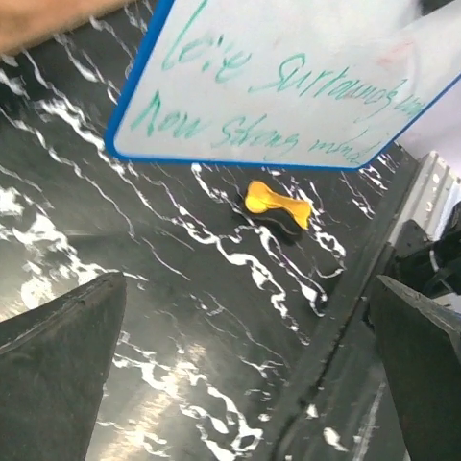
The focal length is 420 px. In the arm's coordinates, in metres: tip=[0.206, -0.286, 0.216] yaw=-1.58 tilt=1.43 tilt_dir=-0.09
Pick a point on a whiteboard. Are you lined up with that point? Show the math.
Whiteboard: pixel (275, 82)
Spot straight below the gripper: (103, 379)
Offset right in the picture ≈ 0.043 m
Offset up in the picture ≈ 0.170 m
Picture right, in the arm's axes = (cos(yaw), sin(yaw)) = (cos(-1.58), sin(-1.58)) = (-0.009, -1.000)
Picture up, in the arm's axes = (-sin(yaw), cos(yaw)) = (1.000, -0.009)
Move = offset right × picture right + offset up × picture up = 0.043 × (-0.009, -1.000) + 0.170 × (1.000, -0.009) = (0.170, -0.045) m
Goal = tip + move = (0.206, -0.286) + (0.170, -0.045) = (0.376, -0.331) m
Distance to move = √(0.170² + (-0.045)²) = 0.176 m
Lined up (within 0.02 m)? 0.176 ≥ 0.02, so no
